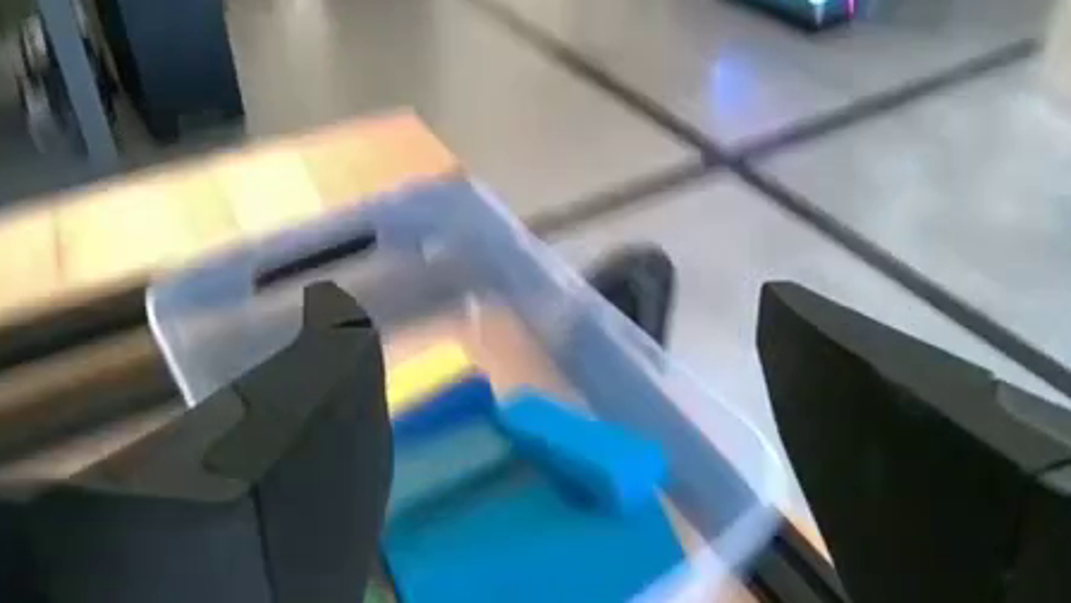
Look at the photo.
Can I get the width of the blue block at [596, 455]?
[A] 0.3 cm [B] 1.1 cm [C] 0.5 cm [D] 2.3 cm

D

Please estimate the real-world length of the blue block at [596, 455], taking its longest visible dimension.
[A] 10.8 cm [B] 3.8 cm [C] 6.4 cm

C

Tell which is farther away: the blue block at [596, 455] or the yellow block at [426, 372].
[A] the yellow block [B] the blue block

A

